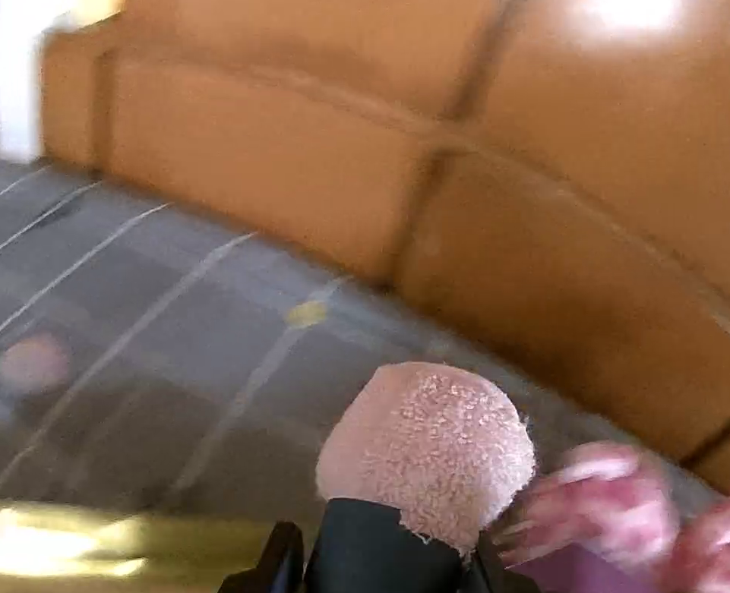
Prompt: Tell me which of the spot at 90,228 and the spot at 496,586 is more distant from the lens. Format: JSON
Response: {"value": "spot at 90,228"}

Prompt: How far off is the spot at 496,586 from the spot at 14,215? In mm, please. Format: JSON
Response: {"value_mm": 575}

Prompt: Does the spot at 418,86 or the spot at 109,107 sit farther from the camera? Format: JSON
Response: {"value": "spot at 109,107"}

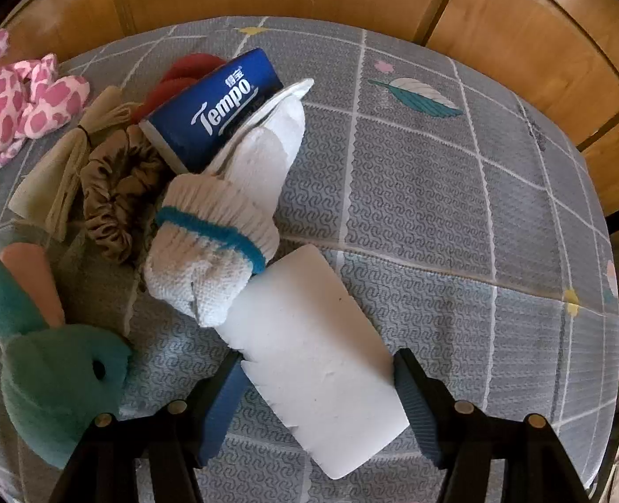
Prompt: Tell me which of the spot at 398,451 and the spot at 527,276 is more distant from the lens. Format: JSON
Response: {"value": "spot at 527,276"}

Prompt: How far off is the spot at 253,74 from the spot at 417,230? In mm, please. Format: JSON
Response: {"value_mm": 125}

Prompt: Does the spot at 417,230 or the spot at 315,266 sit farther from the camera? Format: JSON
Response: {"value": "spot at 417,230"}

